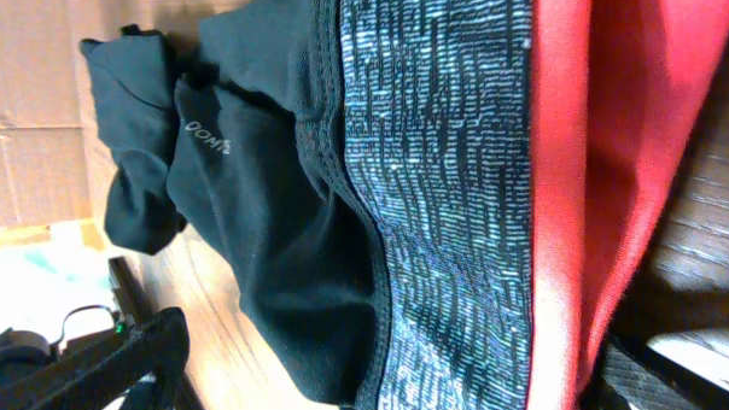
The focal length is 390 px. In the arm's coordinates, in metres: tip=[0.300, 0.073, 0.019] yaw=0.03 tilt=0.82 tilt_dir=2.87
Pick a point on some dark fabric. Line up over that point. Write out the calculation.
Dark fabric: at (261, 175)
Going straight down, the gripper lands at: (461, 299)
Gap right in the picture ≈ -0.076 m
Gap up in the picture ≈ 0.032 m
Picture right, in the arm's axes = (cos(yaw), sin(yaw)) = (cos(0.03), sin(0.03)) = (1.000, 0.030)
Picture up, in the arm's axes = (-sin(yaw), cos(yaw)) = (-0.030, 1.000)
Move = gap right × picture right + gap up × picture up = -0.076 × (1.000, 0.030) + 0.032 × (-0.030, 1.000) = (-0.077, 0.030) m
Target = tip + move = (0.300, 0.073) + (-0.077, 0.030) = (0.223, 0.103) m
Distance to move = √((-0.077)² + 0.030²) = 0.083 m
Lined up already (within 0.02 m)? 0.083 ≥ 0.02, so no
